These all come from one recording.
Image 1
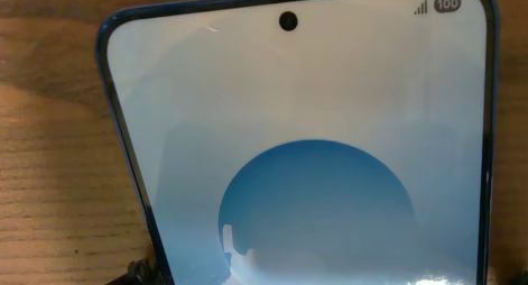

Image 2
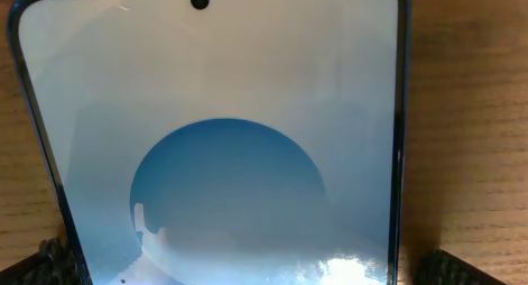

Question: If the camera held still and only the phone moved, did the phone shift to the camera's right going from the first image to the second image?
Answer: No

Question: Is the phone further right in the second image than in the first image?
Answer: No

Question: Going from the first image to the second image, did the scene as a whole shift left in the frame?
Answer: Yes

